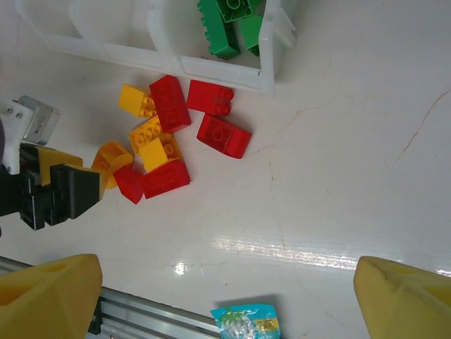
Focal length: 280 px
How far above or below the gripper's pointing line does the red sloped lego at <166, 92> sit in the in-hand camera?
up 5 millimetres
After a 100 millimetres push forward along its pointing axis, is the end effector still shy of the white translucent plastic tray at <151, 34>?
yes
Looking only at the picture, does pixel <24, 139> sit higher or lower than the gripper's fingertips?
higher
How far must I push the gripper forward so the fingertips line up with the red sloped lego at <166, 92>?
272 millimetres
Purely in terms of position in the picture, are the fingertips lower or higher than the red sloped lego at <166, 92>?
lower
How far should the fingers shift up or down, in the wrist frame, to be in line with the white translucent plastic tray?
up 69 millimetres
